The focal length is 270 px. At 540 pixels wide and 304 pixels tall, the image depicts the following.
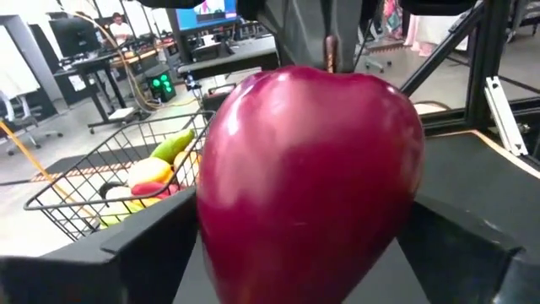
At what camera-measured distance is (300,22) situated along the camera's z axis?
0.097 metres

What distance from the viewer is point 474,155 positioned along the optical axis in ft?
1.555

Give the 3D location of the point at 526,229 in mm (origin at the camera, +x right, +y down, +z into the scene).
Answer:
(312, 91, 332)

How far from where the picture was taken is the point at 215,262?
0.273 ft

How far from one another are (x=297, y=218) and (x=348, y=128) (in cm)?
2.6

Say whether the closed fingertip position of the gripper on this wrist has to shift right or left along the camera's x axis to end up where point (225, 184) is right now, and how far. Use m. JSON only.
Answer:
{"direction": "left", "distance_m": 0.022}

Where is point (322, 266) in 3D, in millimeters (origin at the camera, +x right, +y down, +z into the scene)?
(14, 31, 75)

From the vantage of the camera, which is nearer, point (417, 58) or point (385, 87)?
point (385, 87)

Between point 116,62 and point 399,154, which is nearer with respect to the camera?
point 399,154

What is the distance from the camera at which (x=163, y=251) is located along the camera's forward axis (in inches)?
3.05

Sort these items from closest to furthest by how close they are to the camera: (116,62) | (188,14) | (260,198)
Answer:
(260,198) → (188,14) → (116,62)

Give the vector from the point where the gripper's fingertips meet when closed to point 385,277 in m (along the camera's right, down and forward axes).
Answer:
(0.120, 0.122, 0.204)

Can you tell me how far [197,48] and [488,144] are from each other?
1.082 meters

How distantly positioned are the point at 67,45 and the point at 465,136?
4432mm

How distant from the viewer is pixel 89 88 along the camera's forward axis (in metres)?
3.852

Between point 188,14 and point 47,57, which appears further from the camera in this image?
point 47,57

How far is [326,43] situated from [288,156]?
4.8cm

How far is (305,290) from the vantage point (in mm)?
79

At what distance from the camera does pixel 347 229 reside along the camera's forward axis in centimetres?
7.2

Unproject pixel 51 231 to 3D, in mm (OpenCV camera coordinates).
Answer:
(-1664, 579, 2036)

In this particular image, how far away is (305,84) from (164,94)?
512.6 cm

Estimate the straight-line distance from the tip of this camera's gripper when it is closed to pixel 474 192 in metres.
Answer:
0.410

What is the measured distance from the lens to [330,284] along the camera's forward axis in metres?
0.081

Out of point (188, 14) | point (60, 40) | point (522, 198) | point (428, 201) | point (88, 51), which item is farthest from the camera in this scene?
point (88, 51)

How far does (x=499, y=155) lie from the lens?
18.18 inches

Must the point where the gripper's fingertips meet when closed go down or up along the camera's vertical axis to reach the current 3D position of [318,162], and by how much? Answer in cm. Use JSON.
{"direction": "up", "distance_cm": 1.7}

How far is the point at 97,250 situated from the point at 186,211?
0.107 feet
